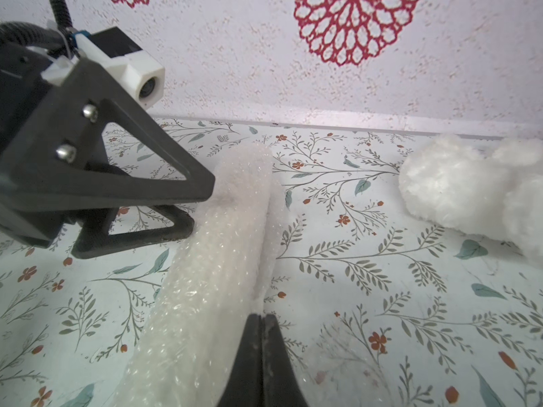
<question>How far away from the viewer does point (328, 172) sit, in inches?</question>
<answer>Roughly 12.5 inches</answer>
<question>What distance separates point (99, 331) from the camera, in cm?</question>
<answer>Roughly 19.2 centimeters</answer>
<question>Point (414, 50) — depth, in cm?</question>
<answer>Roughly 34.3 centimeters</answer>
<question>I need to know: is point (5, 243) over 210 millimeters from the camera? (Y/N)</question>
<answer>Y</answer>
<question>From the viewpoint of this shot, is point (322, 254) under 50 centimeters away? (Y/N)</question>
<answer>Y</answer>
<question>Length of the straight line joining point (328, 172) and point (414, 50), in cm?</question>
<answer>Roughly 21.9 centimeters</answer>
